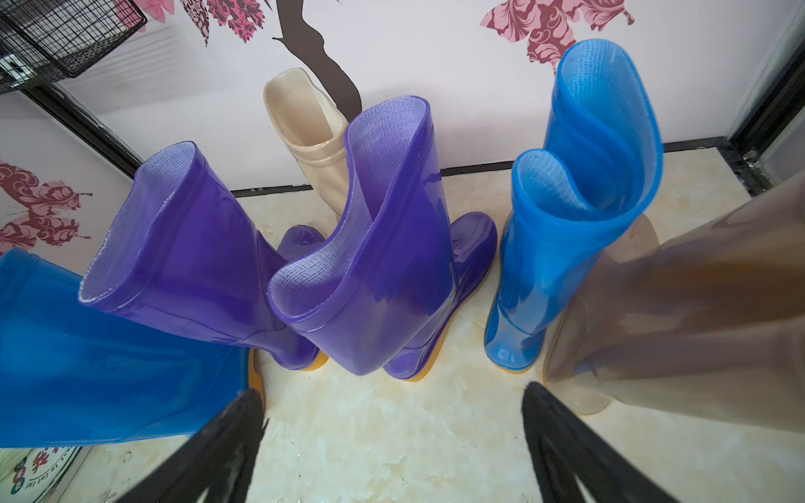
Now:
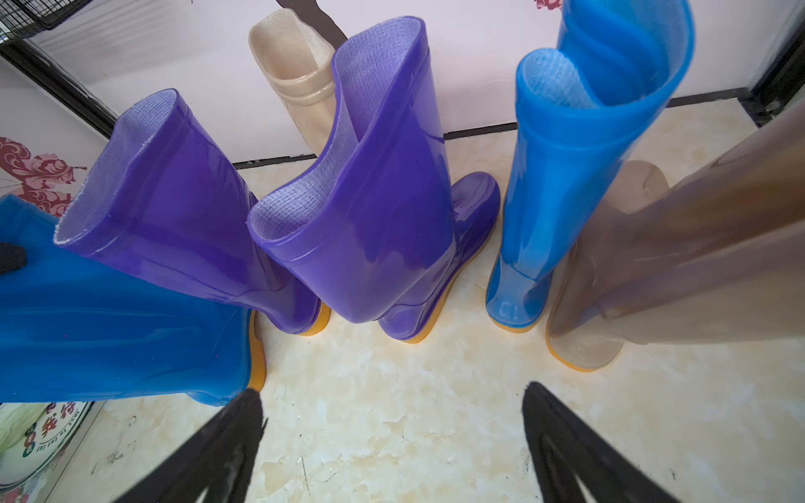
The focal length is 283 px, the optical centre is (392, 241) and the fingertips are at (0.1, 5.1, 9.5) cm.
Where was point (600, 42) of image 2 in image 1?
[585, 137]
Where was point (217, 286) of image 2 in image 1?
[225, 330]
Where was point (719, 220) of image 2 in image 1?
[700, 287]
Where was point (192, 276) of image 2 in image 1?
[202, 323]
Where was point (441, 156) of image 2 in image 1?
[440, 200]
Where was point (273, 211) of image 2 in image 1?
[290, 278]
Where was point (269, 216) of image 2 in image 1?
[287, 283]
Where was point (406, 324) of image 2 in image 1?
[407, 364]
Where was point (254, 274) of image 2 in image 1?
[259, 315]
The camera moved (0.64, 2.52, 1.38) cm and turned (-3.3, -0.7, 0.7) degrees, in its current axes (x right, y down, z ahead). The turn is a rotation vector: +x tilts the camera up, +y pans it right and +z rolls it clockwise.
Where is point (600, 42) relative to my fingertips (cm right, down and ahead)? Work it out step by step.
In image 1: (585, 137)
Lens distortion: small
Without the rotation = (585, 137) rotated by (3.3, 0.7, -0.7) degrees = (593, 115)
Disparity in y = 115 - 42 = 73 px
Pixels from centre = 115 - 241 = -126 px
Depth = (focal length * move down - pixels from centre * move ahead) / disparity = (283 * 2.52 - (-126) * 1.38) / 73 = (713.16 - (-173.88)) / 73 = 887.04 / 73 = 12.2 cm
Right of the camera ≈ 9.1 cm
Down from the camera ≈ -8.0 cm
Offset = (right, down, depth) - fingertips = (9.1, -8.0, 12.2) - (0.1, 5.1, 9.5) = (9.0, -13.1, 2.7) cm
Between the fingers? no
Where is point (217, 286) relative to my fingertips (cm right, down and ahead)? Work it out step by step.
In image 1: (225, 330)
Lens distortion: small, but non-square pixels can throw off triangulation
Depth by eye ≈ 24.3 cm
Right of the camera ≈ -15.0 cm
Down from the camera ≈ 3.6 cm
Offset = (right, down, depth) - fingertips = (-15.0, 3.6, 24.3) - (0.1, 5.1, 9.5) = (-15.1, -1.5, 14.8) cm
Between the fingers? no
